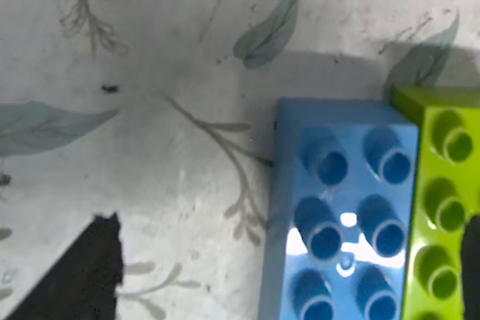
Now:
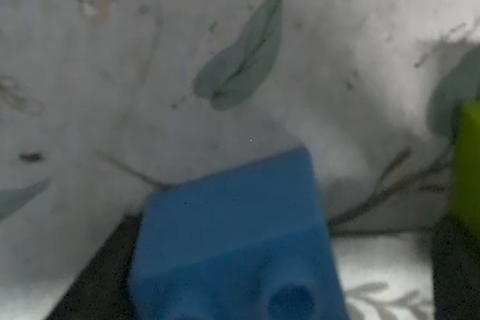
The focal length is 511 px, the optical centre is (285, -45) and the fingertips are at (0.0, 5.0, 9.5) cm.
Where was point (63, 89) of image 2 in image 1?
[144, 39]
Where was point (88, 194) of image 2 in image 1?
[145, 123]
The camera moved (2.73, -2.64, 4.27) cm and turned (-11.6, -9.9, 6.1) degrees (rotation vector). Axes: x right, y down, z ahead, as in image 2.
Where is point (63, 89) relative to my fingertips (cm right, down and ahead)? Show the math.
In image 1: (144, 39)
Lens distortion: small
Without the rotation = (144, 39) rotated by (11.6, 9.9, -6.1) degrees = (241, -57)
Disparity in x = 241 - 63 = 178 px
Pixels from centre = 241 - 285 = -44 px
Depth = (focal length * move right - pixels from centre * move ahead) / disparity = (511 * 2.73 - (-44) * 4.27) / 178 = (1395.03 - (-187.88)) / 178 = 1582.91 / 178 = 8.9 cm
Right of the camera = (x - centre x) * depth / focal length = (63 - 285) * 8.9 / 511 = -3.9 cm
Down from the camera = (y - centre y) * depth / focal length = (89 - (-45)) * 8.9 / 511 = 2.3 cm
Offset = (right, down, depth) - fingertips = (-3.9, 2.3, 8.9) - (0.0, 5.0, 9.5) = (-3.9, -2.7, -0.6) cm
Between the fingers? no
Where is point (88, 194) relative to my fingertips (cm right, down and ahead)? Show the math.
In image 1: (145, 123)
Lens distortion: small
Without the rotation = (145, 123) rotated by (11.6, 9.9, -6.1) degrees = (253, 19)
Disparity in y = 19 - 194 = -175 px
Pixels from centre = 19 - (-45) = 64 px
Depth = (focal length * move down - pixels from centre * move ahead) / disparity = (511 * (-2.64) - 64 * 4.27) / (-175) = (-1349.04 - 273.28) / (-175) = -1622.32 / (-175) = 9.3 cm
Right of the camera ≈ -3.6 cm
Down from the camera ≈ 4.1 cm
Offset = (right, down, depth) - fingertips = (-3.6, 4.1, 9.3) - (0.0, 5.0, 9.5) = (-3.6, -0.9, -0.2) cm
Between the fingers? maybe
